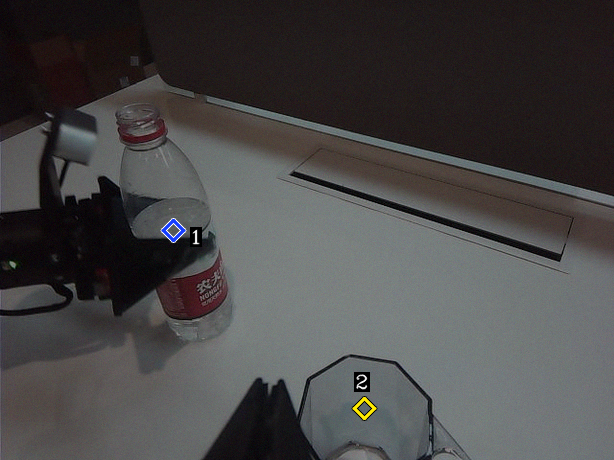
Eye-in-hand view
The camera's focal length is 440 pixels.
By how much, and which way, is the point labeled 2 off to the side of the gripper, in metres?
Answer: 0.044 m to the right, more or less.
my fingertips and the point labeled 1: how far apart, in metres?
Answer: approx 0.259 m
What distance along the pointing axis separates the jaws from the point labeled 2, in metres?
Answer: Close to 0.141 m.
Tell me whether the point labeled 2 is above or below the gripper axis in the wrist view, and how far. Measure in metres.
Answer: Should be 0.196 m down.
